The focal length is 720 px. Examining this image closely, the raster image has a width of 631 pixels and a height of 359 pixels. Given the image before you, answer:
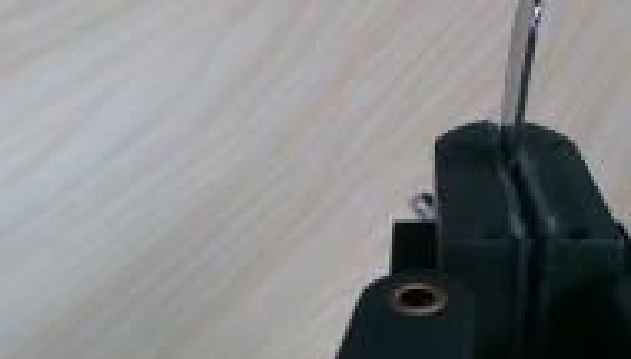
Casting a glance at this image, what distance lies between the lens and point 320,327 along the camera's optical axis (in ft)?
0.870

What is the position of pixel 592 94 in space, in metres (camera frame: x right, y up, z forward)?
(0.153, 0.046, 0.378)

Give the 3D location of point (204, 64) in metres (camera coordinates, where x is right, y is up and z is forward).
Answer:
(-0.045, 0.048, 0.310)

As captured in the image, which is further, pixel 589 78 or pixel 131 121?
pixel 589 78

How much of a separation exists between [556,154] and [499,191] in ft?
0.036

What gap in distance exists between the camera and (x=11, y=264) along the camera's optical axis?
0.247 m

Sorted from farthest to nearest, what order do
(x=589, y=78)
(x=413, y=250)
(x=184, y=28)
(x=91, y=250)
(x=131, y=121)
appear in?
(x=589, y=78) → (x=184, y=28) → (x=131, y=121) → (x=91, y=250) → (x=413, y=250)

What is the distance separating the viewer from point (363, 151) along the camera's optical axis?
0.312 metres

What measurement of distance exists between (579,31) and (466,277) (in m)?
0.365

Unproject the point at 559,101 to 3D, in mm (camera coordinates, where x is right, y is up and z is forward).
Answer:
(129, 41, 366)

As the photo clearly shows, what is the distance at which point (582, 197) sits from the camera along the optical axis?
0.083m

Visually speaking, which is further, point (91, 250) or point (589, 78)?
point (589, 78)

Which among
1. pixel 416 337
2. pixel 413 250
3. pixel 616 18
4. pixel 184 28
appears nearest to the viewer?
pixel 416 337

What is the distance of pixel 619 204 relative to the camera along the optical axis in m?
0.341

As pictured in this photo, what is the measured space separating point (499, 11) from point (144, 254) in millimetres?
238

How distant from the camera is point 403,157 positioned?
316mm

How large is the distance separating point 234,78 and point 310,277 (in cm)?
9.3

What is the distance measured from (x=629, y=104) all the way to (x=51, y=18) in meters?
0.291

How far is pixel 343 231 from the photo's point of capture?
288mm

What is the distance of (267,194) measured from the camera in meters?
0.287

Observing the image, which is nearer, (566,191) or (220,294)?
(566,191)

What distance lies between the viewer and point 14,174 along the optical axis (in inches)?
10.34

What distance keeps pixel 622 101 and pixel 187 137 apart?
24.0 centimetres
